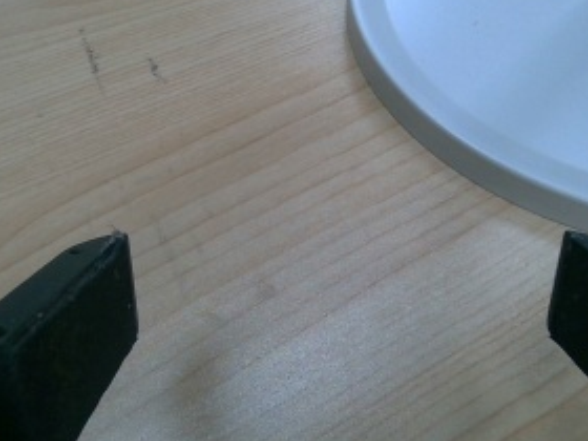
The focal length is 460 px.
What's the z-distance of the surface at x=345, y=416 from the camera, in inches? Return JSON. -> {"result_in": 4}
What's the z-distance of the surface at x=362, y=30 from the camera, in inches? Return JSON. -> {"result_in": 7}
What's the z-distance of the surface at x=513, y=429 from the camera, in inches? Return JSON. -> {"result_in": 4}
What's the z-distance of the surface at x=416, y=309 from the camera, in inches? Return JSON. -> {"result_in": 5}
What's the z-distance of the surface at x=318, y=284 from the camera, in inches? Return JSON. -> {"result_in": 5}
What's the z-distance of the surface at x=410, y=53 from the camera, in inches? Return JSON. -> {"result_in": 6}
